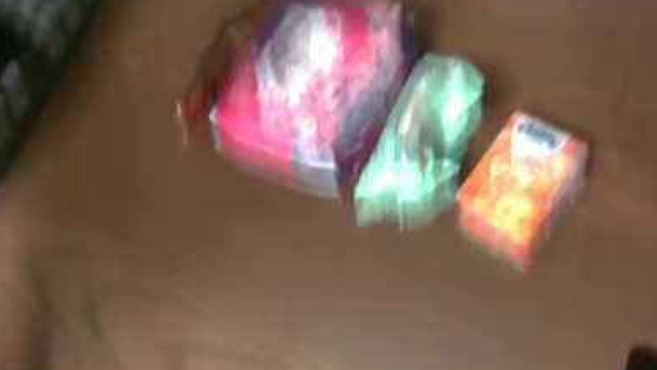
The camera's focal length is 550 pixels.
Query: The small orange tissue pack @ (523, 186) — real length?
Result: 9.1 centimetres
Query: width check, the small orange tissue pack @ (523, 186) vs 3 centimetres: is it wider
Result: yes
